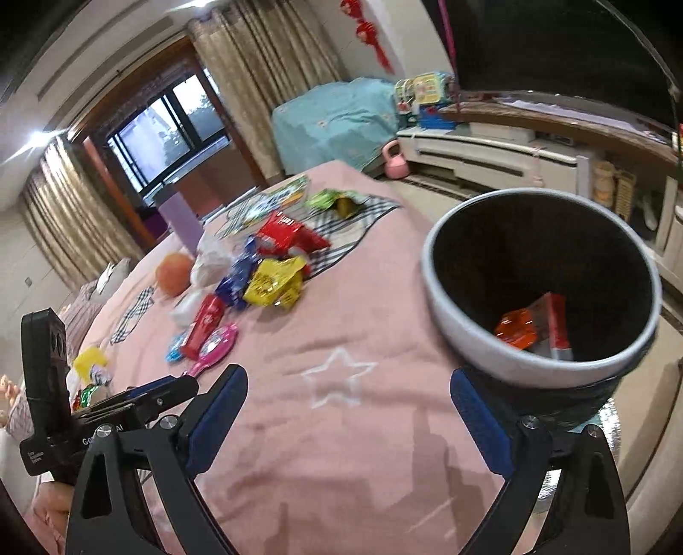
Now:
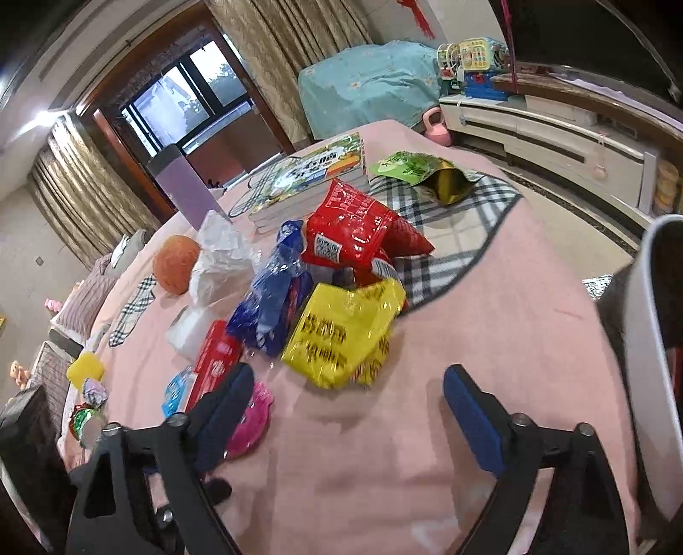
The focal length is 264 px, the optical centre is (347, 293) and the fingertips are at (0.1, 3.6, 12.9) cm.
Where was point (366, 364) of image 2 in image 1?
[283, 295]
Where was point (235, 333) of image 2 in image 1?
[220, 297]
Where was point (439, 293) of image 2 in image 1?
[330, 266]
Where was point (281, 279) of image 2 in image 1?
[246, 263]
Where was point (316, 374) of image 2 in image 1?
[259, 300]
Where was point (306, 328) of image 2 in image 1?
[256, 279]
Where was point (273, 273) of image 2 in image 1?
[242, 259]
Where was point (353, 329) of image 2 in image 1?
[277, 278]
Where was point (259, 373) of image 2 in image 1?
[232, 319]
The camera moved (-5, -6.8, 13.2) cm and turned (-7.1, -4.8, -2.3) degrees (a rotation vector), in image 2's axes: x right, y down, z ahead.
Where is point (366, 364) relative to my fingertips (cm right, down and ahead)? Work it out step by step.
In image 1: (283, 295)
Lens distortion: small
With the camera's turn undone = (283, 295) rotated by (7.1, 4.8, 2.3) degrees = (306, 260)
Disparity in y = 260 - 364 = -104 px
Pixels from centre = 260 - 293 = -33 px
Depth = (focal length × move down - pixels from centre × move ahead) / disparity = (264 × (-6.8) - (-33) × 13.2) / (-104) = (-1795.2 - (-435.6)) / (-104) = -1359.6 / (-104) = 13.1 cm
Right of the camera ≈ 1.0 cm
Down from the camera ≈ 3.7 cm
From the fingertips = (right, down, depth) - fingertips = (1.0, 3.7, 13.1) - (0.1, 3.6, 12.9) = (0.9, 0.1, 0.2) cm
Between the fingers? yes
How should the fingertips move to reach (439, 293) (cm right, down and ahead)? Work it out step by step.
In image 1: (330, 266)
Lens distortion: small
With the camera's turn undone = (330, 266) rotated by (7.1, 4.8, 2.3) degrees = (354, 232)
Disparity in x = 354 - 439 = -85 px
Pixels from centre = 354 - 347 = 7 px
Depth = (focal length × move right - pixels from centre × move ahead) / disparity = (264 × (-5) - 7 × 13.2) / (-85) = (-1320 - 92.4) / (-85) = -1412.4 / (-85) = 16.6 cm
Right of the camera ≈ 6.0 cm
Down from the camera ≈ 0.0 cm
From the fingertips = (right, down, depth) - fingertips = (6.0, 0.0, 16.6) - (0.1, 3.6, 12.9) = (5.9, -3.6, 3.7) cm
Between the fingers? no
